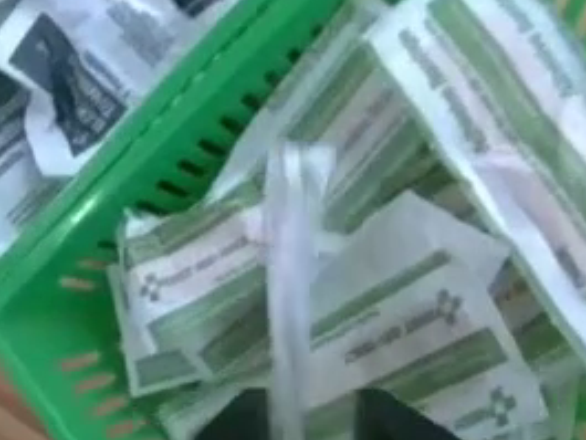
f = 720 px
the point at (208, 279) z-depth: 6 in.
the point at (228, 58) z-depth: 6 in.
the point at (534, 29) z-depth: 5 in.
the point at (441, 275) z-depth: 6 in.
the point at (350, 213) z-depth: 6 in.
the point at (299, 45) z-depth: 6 in.
